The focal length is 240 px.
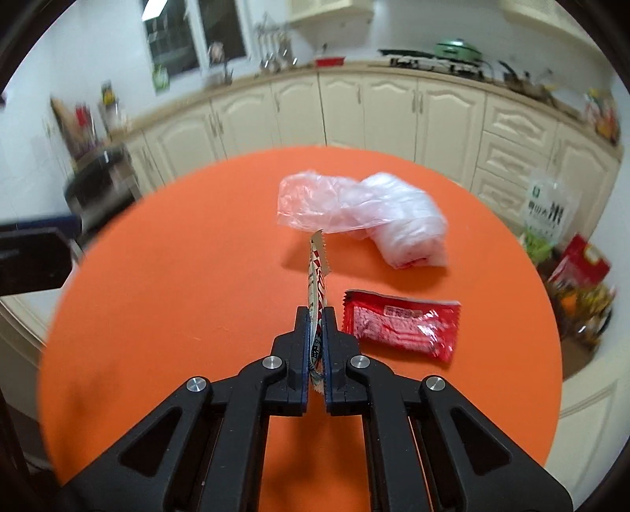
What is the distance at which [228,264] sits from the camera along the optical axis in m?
0.184

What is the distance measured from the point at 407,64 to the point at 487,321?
174.1 centimetres

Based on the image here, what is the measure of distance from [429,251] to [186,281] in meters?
0.184

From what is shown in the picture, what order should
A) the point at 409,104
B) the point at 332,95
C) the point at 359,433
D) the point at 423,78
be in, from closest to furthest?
the point at 359,433 < the point at 423,78 < the point at 409,104 < the point at 332,95

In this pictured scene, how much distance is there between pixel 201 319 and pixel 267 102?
170.6 cm

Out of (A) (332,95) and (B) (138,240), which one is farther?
(A) (332,95)

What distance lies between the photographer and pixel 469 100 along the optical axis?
2.917ft

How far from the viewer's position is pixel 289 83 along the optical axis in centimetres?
145.2

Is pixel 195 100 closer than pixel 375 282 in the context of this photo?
No

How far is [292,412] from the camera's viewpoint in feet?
0.218

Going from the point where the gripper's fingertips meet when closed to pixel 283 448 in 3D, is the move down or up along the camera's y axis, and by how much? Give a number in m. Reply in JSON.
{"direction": "down", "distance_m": 0.063}

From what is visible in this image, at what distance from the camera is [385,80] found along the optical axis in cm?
119.7

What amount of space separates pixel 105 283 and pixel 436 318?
298mm

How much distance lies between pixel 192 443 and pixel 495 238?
23.4 centimetres

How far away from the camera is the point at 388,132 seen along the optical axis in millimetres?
1430

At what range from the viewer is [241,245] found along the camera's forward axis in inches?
7.83

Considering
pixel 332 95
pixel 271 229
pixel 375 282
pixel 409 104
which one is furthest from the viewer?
pixel 332 95

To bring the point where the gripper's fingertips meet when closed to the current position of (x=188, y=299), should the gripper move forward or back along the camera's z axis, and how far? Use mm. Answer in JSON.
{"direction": "forward", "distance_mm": 34}

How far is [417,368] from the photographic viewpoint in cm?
11.1

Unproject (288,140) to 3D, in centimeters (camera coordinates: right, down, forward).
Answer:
(-19.1, -84.8, 171.6)

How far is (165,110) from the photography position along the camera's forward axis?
1.156m

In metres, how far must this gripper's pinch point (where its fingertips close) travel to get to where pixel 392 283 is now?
0.059

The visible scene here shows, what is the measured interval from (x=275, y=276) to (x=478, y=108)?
53.61 inches

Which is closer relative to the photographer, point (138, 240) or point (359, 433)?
point (359, 433)

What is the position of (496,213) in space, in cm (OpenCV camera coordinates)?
(107.1, -22.6, 111.2)

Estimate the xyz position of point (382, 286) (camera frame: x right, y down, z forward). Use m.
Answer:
(0.046, 0.023, 0.154)

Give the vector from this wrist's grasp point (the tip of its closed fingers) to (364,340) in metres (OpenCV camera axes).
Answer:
(0.028, 0.014, 0.001)
